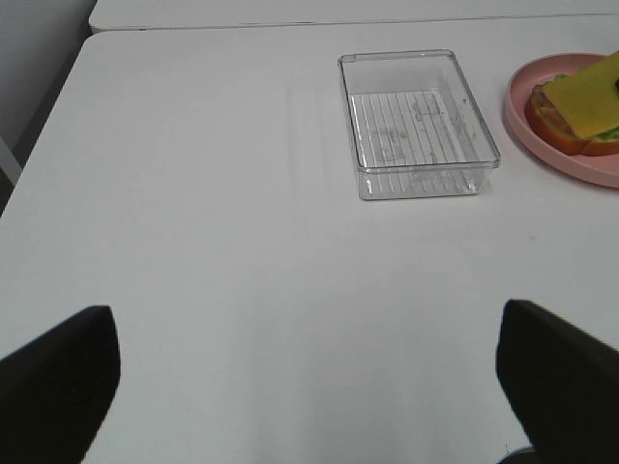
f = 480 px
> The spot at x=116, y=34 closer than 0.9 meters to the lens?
yes
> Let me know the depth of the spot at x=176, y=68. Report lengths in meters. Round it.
~0.63 meters
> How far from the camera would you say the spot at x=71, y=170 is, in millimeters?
~510 millimeters
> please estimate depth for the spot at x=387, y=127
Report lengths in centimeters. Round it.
~55 centimeters
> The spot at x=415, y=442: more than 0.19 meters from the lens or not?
yes
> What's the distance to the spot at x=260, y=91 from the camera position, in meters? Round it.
~0.60 meters
